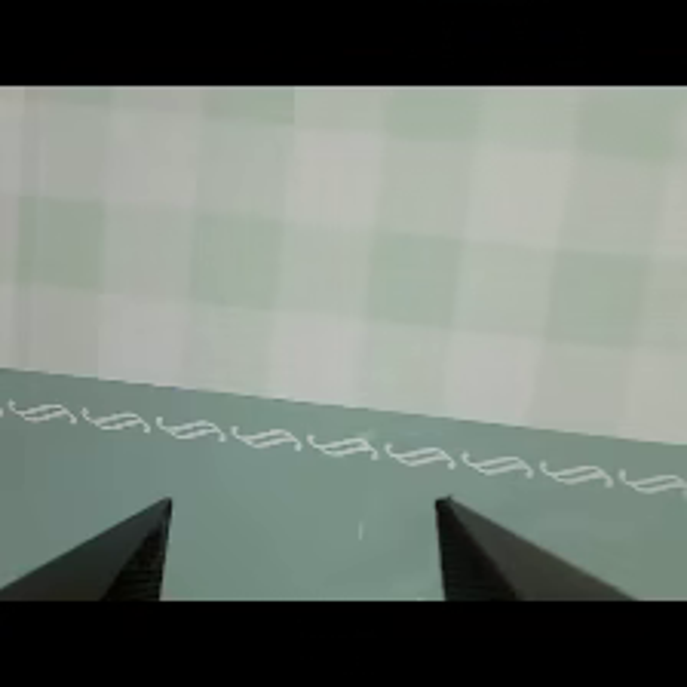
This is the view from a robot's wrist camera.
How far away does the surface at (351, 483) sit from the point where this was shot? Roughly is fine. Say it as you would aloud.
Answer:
thirty-three centimetres
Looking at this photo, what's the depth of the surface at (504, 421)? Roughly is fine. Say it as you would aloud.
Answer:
thirty-three centimetres
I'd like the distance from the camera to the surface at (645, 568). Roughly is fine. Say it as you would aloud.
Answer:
thirty-three centimetres
